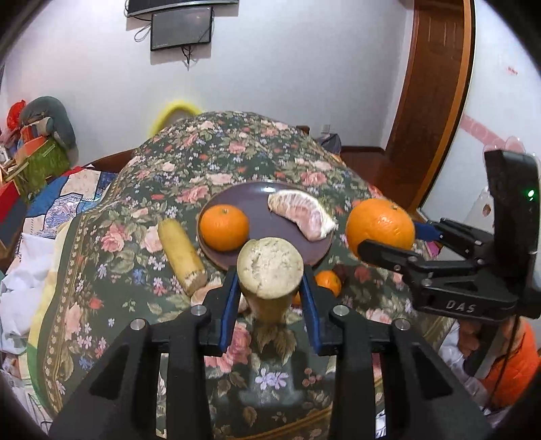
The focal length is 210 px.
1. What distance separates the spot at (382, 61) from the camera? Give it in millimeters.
1365
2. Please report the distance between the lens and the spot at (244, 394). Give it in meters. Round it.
0.13
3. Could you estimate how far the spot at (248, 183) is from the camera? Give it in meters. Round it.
0.36
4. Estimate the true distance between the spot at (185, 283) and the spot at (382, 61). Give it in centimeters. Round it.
230
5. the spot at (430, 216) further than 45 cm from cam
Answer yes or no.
Yes.
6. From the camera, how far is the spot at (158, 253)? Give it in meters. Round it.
0.25
